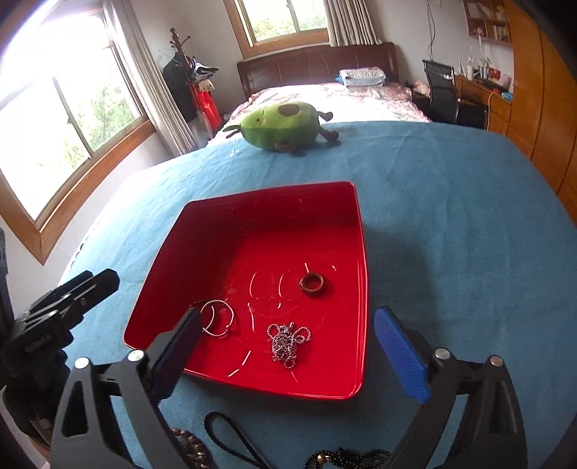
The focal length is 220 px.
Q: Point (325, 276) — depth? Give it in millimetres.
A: 260 millimetres
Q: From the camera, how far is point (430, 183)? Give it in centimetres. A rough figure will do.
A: 31 centimetres
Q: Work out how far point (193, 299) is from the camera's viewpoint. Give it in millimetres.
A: 284 millimetres
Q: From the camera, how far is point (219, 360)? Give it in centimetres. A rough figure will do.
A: 22 centimetres
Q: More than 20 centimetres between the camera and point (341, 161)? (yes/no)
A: yes
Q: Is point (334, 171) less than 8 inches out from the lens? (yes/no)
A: no
